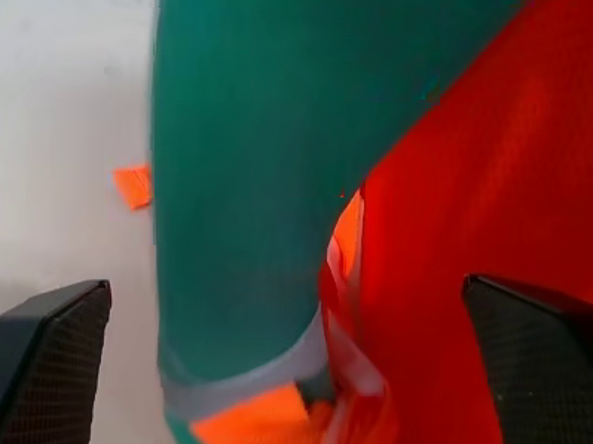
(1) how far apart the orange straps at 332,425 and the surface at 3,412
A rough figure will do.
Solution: Roughly 3 inches in a straight line.
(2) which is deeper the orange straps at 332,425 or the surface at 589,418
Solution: That would be the orange straps at 332,425.
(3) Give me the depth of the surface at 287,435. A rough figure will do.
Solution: Somewhere near 5 inches.
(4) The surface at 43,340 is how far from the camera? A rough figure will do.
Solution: Looks like 3 inches.
